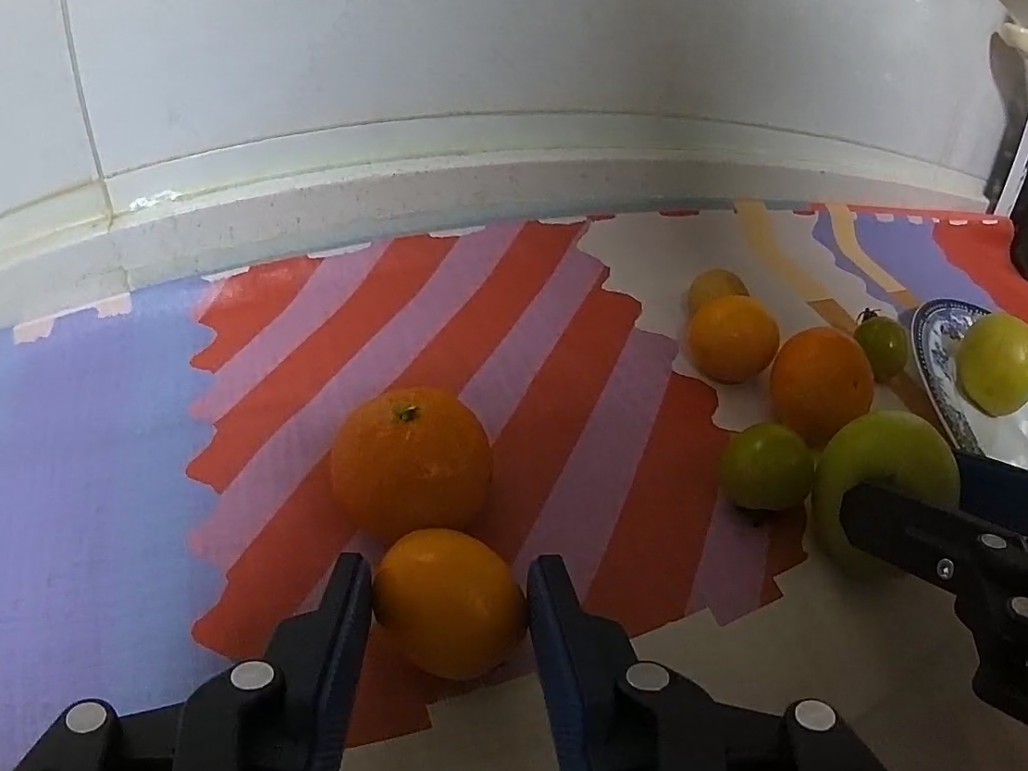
Which is nearer to bumping into the top border of the picture: the small orange near (447,601) or the large yellow-green fruit near (899,451)?
(A) the small orange (B) the large yellow-green fruit
Answer:
(B) the large yellow-green fruit
If this photo were printed on clear film and viewed from the back, would the large orange near (411,459) be on the right or left of the large yellow-green fruit near (899,451)?
(A) right (B) left
Answer:
(A) right
If this photo were turned upside down, which would then appear lower in it: the large yellow-green fruit near (899,451) or the small orange near (447,601)?
(A) the large yellow-green fruit (B) the small orange
Answer:
(A) the large yellow-green fruit
After turning this image a quarter turn counterclockwise, is the large orange near (411,459) below or above the large yellow-green fruit near (899,451)?
(A) below (B) above
Answer:
(A) below
